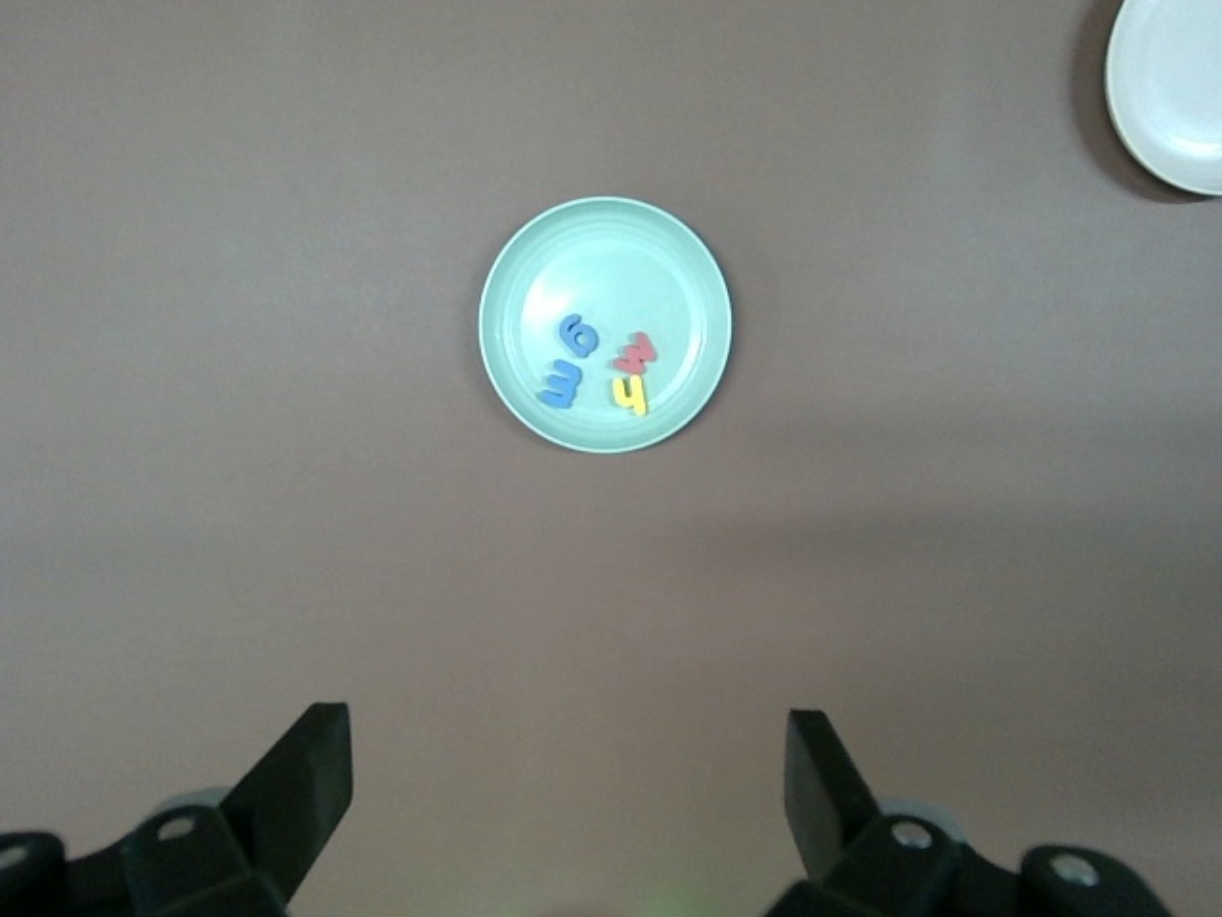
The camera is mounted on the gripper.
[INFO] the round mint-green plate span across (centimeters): 19.7
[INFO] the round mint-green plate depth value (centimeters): 59.1
